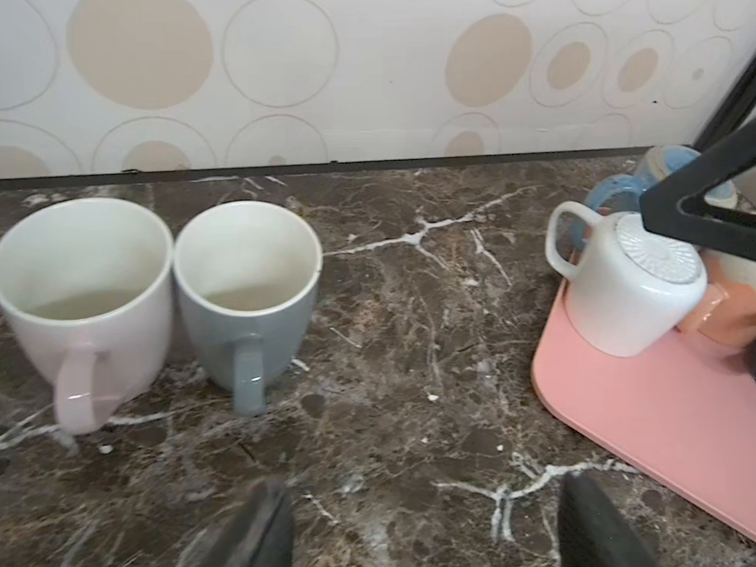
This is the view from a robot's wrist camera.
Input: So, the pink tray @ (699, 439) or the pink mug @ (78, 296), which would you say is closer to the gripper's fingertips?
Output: The pink mug
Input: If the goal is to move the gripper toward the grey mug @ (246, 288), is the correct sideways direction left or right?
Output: Left
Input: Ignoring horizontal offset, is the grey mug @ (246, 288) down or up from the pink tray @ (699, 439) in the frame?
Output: Up
